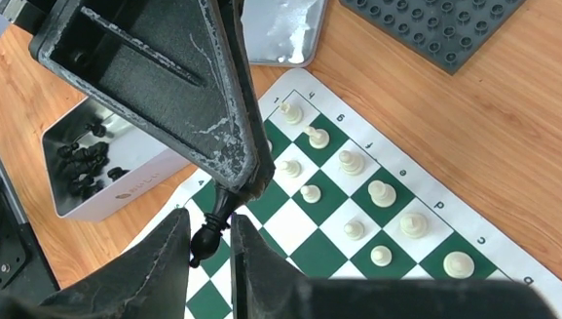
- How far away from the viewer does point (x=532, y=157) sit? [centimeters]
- Looking through the camera, point (x=532, y=157) is about 32.8 centimeters away.
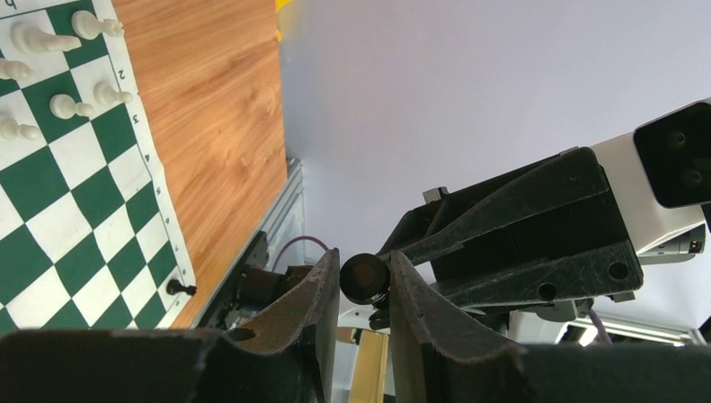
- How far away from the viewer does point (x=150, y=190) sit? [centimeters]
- Looking through the camera, point (x=150, y=190) is about 36.6 centimeters away.
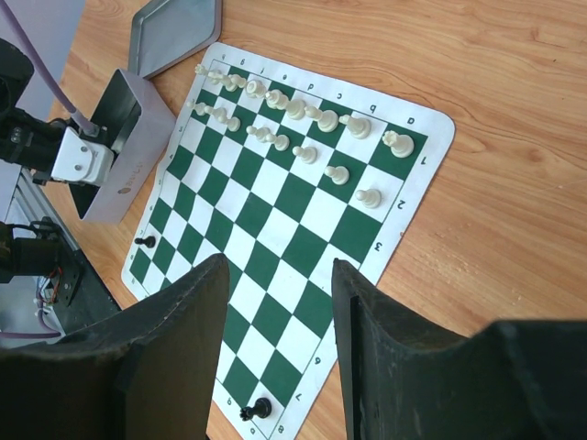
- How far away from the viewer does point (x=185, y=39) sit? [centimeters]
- Looking through the camera, point (x=185, y=39) is about 51.4 centimeters away.
